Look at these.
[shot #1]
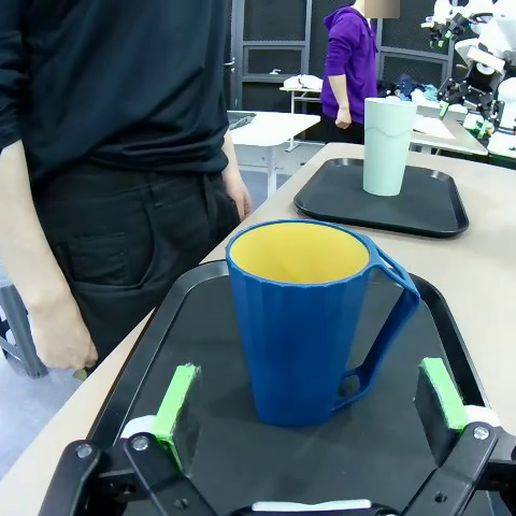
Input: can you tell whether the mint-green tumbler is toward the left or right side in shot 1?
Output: Right
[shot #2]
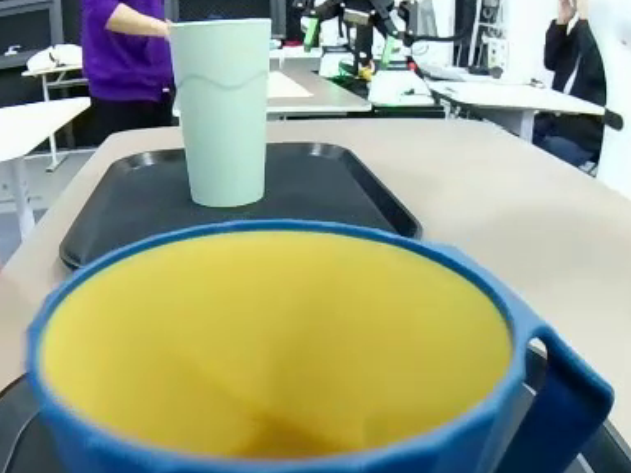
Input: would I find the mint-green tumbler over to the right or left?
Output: Left
